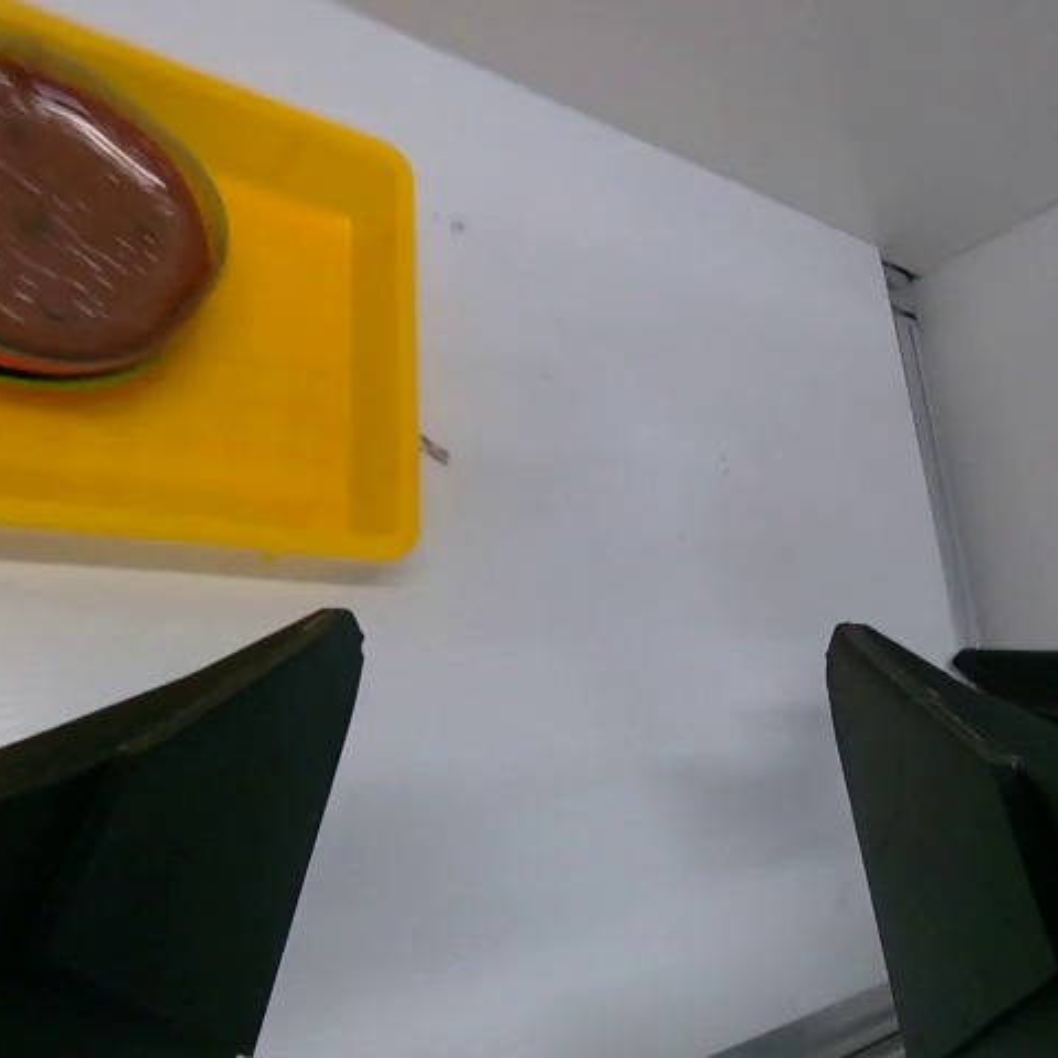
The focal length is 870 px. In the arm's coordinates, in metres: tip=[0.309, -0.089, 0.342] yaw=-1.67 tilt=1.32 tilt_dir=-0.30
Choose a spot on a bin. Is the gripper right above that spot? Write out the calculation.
Bin: pixel (294, 441)
Spot straight below the gripper: (164, 774)
Gap right in the image: about 0.032 m
Gap up in the image: about 0.177 m
Image right, in the arm's axes = (cos(yaw), sin(yaw)) = (cos(-1.67), sin(-1.67)) = (-0.099, -0.995)
Image up, in the arm's axes = (-sin(yaw), cos(yaw)) = (0.995, -0.099)
Move = gap right * image right + gap up * image up = 0.032 * (-0.099, -0.995) + 0.177 * (0.995, -0.099) = (0.173, -0.049) m
Goal = tip + move = (0.309, -0.089) + (0.173, -0.049) = (0.482, -0.138) m
Distance to move = sqrt(0.173^2 + (-0.049)^2) = 0.180 m
Lined up (within 0.02 m)? 0.180 >= 0.02, so no
